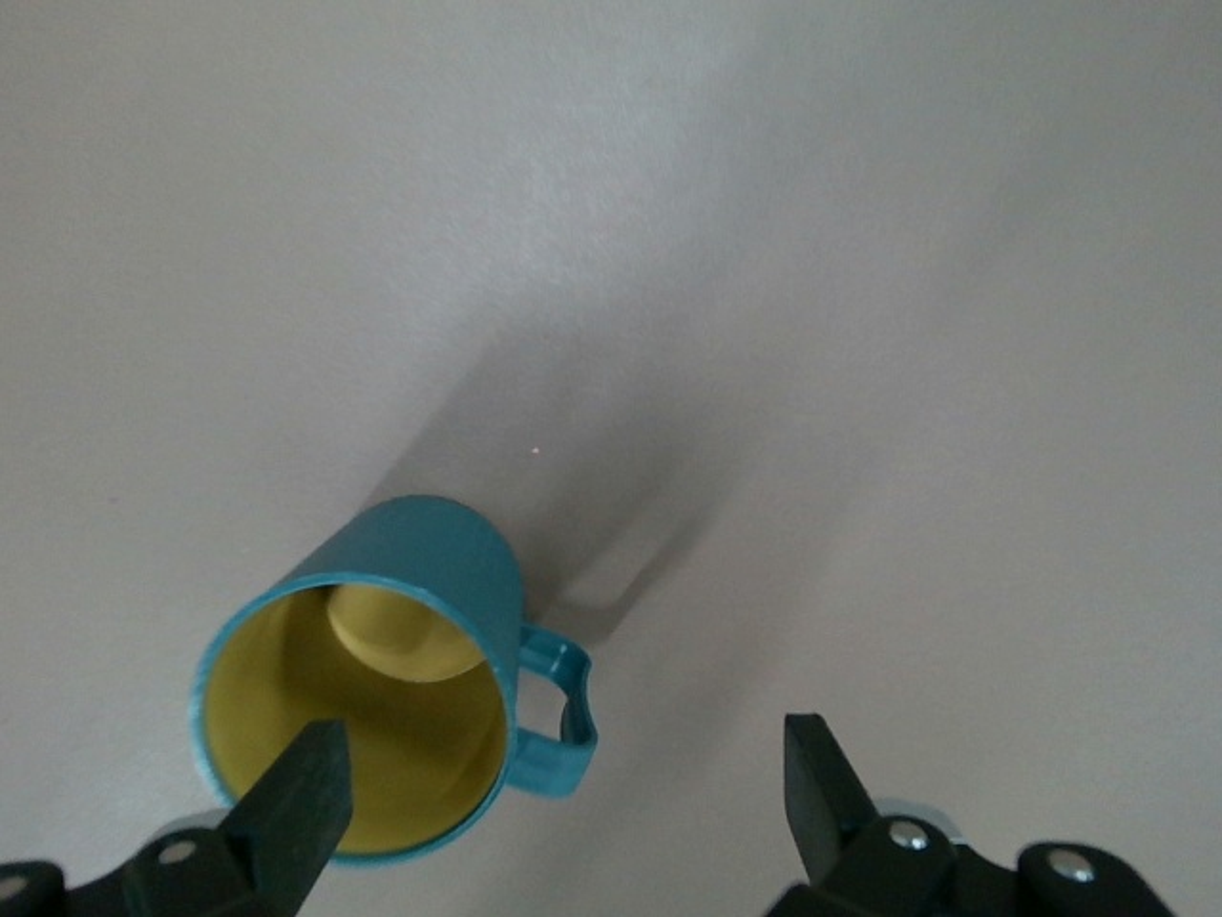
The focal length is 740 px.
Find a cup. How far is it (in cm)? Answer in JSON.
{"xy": [396, 635], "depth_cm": 27.6}
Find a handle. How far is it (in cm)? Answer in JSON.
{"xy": [548, 765], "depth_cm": 22.0}
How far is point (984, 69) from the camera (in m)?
0.257
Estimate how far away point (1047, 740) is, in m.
0.310
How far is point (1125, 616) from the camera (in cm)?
30.1
